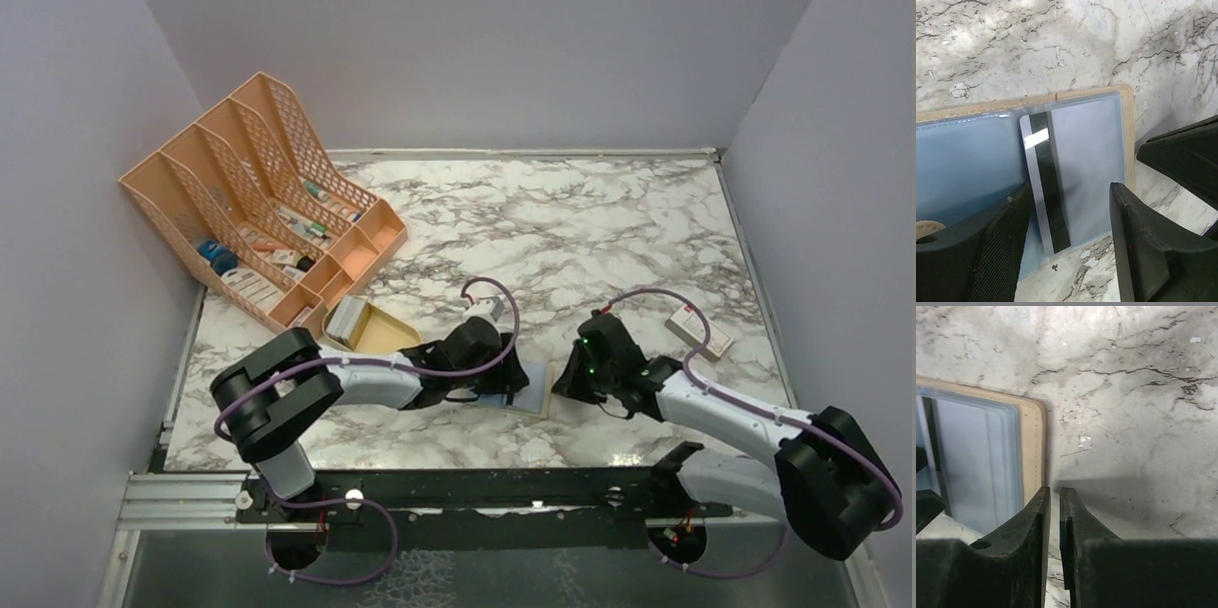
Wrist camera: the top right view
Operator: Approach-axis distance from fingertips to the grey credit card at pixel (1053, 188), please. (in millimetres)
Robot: 6 mm
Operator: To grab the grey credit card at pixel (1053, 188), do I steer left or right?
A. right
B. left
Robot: B.
